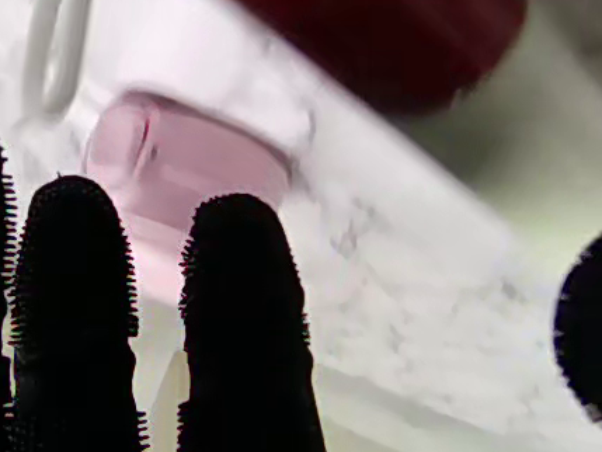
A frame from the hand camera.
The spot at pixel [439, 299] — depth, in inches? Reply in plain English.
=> In camera coordinates, the spot at pixel [439, 299] has a depth of 13.4 in.
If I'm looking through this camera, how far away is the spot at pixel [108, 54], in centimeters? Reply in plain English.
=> The camera sees the spot at pixel [108, 54] at a depth of 20.3 cm.
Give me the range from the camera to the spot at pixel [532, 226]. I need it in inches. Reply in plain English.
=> The distance from the camera to the spot at pixel [532, 226] is 9.5 in.
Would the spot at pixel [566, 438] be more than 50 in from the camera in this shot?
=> no
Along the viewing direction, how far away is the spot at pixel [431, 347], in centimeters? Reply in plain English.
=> The spot at pixel [431, 347] sits 42.6 cm from the camera.
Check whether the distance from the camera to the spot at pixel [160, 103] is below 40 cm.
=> yes
